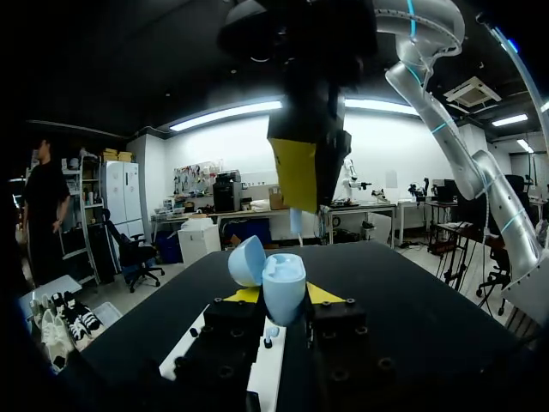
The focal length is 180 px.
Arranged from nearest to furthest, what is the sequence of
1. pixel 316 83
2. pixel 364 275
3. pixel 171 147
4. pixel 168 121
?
pixel 316 83 → pixel 364 275 → pixel 168 121 → pixel 171 147

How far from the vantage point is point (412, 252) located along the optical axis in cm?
221.6

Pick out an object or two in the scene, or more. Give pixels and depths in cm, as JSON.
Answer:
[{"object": "earbud", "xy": [296, 221], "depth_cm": 10.9}]

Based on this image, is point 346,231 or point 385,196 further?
point 346,231

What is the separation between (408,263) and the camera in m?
0.416

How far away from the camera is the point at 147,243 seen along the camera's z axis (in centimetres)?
234.2

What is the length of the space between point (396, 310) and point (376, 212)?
2.793m

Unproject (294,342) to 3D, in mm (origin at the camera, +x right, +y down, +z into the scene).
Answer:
(11, 183, 217)

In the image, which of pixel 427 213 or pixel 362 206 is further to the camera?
pixel 427 213

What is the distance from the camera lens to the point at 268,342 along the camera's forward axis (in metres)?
0.200

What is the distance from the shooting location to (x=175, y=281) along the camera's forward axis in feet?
1.363

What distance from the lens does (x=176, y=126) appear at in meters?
2.642

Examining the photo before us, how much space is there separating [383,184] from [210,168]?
3.197m

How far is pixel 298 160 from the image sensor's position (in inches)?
2.98

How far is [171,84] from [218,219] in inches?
112.37

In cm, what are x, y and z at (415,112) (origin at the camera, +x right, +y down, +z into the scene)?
(263.4, -212.1, 255.9)

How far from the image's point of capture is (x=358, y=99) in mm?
2474

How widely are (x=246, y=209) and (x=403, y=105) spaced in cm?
346.8
